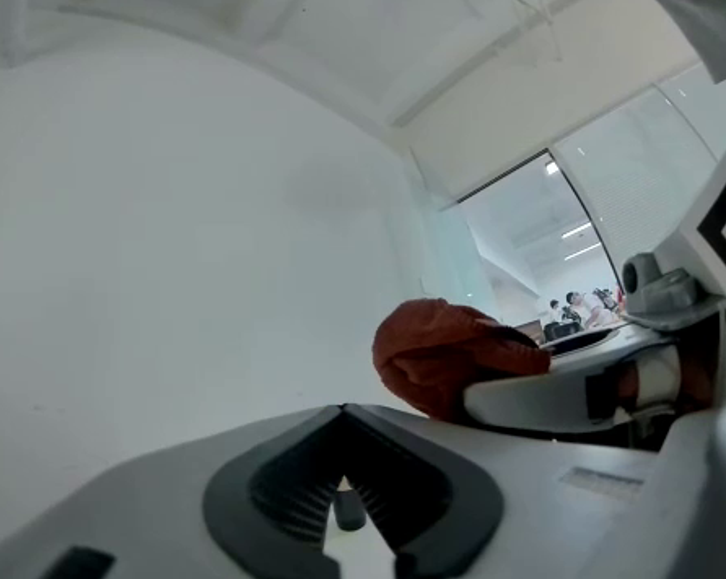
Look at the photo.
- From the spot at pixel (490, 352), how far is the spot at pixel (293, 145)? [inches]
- 43.1 in.
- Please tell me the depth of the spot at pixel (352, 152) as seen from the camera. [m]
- 1.263 m.
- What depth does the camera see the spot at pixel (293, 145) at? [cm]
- 92.6 cm.
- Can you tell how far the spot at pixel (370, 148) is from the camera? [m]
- 1.454 m.
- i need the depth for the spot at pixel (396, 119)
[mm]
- 2151 mm.
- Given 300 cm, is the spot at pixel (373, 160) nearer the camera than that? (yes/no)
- Yes.
